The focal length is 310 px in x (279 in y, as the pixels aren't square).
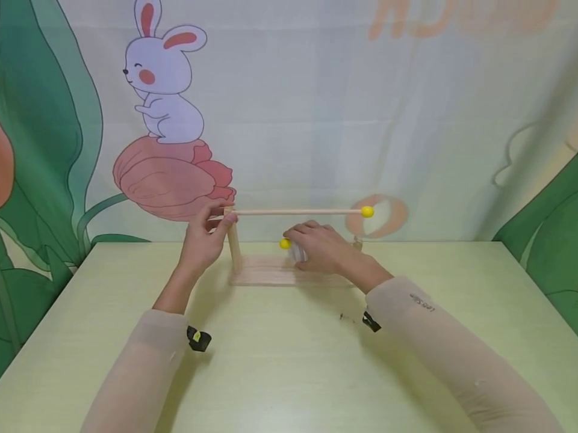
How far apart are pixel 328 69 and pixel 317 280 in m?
0.45

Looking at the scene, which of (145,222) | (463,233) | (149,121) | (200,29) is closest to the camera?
(200,29)

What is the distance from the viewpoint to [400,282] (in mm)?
447

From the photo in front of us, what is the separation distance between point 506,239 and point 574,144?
284mm

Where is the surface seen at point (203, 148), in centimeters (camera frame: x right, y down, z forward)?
(-16.0, -14.2, 58.7)

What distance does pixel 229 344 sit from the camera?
1.821 feet

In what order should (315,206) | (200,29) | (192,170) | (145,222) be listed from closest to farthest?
(200,29) → (192,170) → (315,206) → (145,222)

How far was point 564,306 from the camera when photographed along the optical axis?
0.59 meters

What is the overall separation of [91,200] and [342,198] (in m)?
0.55

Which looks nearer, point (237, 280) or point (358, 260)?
point (358, 260)

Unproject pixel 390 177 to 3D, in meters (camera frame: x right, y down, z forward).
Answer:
(0.214, -0.091, 0.653)

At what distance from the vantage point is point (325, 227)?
594 mm

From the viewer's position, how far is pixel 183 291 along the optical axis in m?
0.47

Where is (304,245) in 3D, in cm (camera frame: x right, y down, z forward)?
(2.8, 5.8, 56.3)

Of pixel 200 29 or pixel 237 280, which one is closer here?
pixel 200 29

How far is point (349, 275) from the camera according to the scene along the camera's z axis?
49.1cm

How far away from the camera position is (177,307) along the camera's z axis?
1.538ft

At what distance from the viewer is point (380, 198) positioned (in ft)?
2.26

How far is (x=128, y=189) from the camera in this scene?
25.56 inches

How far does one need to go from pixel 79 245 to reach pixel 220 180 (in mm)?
390

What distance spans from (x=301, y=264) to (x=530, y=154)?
1.663 feet

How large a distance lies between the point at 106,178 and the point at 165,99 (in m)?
0.23

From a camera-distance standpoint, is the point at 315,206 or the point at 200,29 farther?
the point at 315,206
